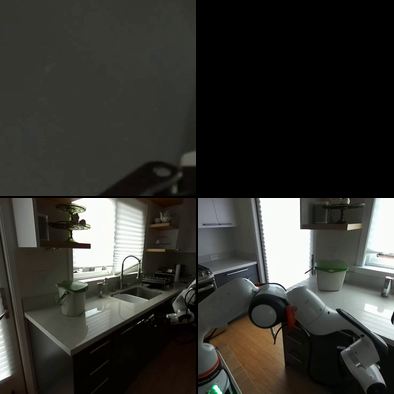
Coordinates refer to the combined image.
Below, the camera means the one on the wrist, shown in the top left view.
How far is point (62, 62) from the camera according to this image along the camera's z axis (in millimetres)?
264

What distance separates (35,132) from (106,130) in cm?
4.6

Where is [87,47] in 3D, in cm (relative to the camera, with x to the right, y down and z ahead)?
(-0.6, -3.3, 26.2)

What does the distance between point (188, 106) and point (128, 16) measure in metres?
0.074

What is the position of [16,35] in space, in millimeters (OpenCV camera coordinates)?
(-54, -42, 279)

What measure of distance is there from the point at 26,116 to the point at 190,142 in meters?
0.106

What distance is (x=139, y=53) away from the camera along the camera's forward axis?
25.1cm

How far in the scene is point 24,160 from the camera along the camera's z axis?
252mm

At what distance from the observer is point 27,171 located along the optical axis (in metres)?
0.249

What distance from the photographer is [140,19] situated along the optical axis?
0.257 m

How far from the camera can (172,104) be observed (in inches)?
9.25

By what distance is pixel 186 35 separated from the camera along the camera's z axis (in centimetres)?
24.4

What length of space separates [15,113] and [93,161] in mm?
61

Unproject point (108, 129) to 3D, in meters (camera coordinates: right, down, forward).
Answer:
(0.007, 0.019, 0.242)

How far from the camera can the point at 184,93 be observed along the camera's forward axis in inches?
9.23

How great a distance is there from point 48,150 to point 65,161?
0.014 m

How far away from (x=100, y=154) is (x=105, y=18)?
0.091m

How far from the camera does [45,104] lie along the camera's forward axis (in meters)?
0.259
